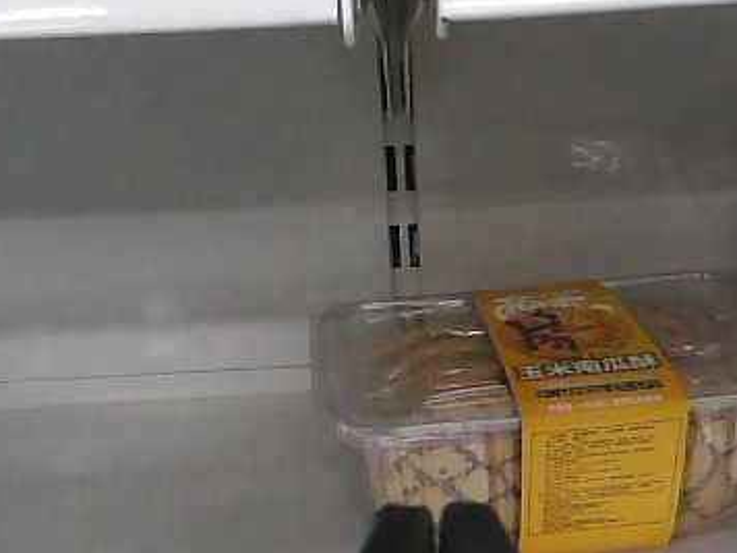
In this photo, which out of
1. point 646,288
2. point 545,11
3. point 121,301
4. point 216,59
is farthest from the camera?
point 121,301

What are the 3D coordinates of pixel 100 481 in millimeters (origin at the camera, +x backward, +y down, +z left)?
(-572, 114, 147)

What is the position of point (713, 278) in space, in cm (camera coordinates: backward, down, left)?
(-55.4, 0.1, -19.0)

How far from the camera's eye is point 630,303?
0.52 m

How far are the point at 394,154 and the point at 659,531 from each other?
0.27 meters

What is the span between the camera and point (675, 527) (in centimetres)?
45.3

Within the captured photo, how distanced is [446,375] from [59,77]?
29.5 centimetres

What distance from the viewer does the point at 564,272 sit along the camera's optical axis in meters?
0.62

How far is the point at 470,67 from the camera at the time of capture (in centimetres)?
58.2

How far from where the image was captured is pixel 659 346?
1.514 ft

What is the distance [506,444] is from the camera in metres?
0.43

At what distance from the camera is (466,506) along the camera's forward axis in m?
0.11

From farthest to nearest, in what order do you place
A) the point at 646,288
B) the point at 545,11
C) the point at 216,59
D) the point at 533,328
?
1. the point at 216,59
2. the point at 646,288
3. the point at 533,328
4. the point at 545,11

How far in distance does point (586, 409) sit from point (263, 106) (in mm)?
280

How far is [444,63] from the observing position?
583 mm

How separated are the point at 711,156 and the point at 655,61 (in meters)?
0.07

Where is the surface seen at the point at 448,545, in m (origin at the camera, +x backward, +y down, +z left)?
(-0.102, 0.027, -0.008)

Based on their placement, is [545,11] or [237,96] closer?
[545,11]

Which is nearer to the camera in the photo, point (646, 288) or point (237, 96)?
point (646, 288)

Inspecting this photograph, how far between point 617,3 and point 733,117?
1.353 feet

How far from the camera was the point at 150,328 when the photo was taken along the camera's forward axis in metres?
0.65

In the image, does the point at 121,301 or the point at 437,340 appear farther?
the point at 121,301

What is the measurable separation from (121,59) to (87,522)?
10.06 inches
